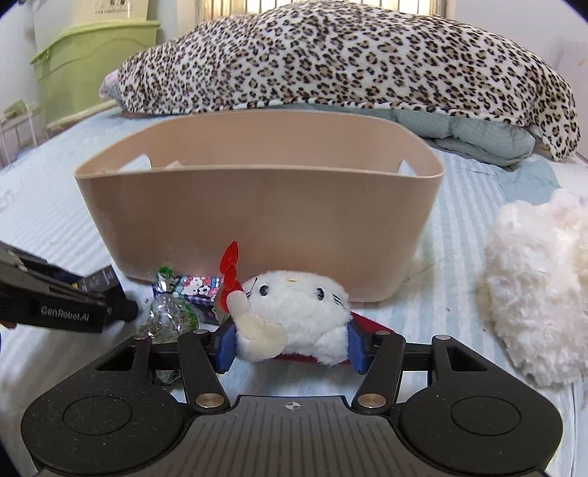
Prompt: Where in the image can you see any basket? If something is missing from the image, reply "n/a".
Response: (257, 228)

Prompt: How far from the camera would you say pixel (192, 270) is (centimeters)? Roughly is fine. Digits only.
Response: 20

Prompt: Which is closer to the camera if you compare pixel (438, 319) and pixel (489, 240)?
Response: pixel (489, 240)

